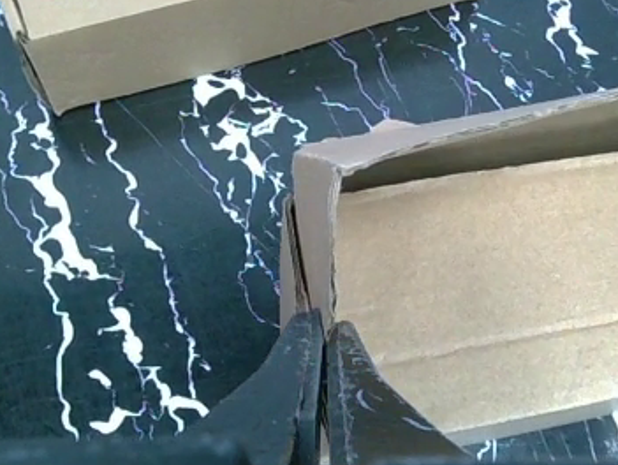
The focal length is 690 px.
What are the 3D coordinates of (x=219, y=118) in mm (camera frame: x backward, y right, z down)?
(-373, -48, -61)

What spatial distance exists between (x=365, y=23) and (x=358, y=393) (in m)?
0.333

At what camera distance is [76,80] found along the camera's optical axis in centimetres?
34.5

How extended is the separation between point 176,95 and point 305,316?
0.259m

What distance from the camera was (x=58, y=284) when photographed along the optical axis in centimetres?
33.2

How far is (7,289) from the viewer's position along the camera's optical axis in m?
0.329

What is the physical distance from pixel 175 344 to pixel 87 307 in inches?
1.79

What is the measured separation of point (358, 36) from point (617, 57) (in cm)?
16.1

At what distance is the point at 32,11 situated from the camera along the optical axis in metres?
0.313

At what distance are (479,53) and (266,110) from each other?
0.437 ft

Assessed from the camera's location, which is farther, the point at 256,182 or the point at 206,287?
the point at 256,182

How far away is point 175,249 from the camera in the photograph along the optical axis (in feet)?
1.128

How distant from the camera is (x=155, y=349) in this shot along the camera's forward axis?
325 millimetres

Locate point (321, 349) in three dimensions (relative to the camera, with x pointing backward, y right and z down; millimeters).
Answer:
(-123, 2, 21)

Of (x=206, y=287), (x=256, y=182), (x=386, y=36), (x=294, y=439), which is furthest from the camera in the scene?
(x=386, y=36)

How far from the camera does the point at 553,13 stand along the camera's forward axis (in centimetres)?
42.2

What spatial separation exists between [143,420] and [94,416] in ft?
0.072

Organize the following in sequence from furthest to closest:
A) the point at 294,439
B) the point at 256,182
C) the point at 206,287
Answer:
the point at 256,182 → the point at 206,287 → the point at 294,439

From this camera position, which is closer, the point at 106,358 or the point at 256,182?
the point at 106,358

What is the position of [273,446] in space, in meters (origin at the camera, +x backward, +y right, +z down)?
(-0.079, -0.004, 0.025)

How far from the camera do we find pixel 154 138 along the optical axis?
0.365 m

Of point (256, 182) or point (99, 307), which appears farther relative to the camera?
point (256, 182)

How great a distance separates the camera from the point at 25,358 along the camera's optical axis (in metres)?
0.318
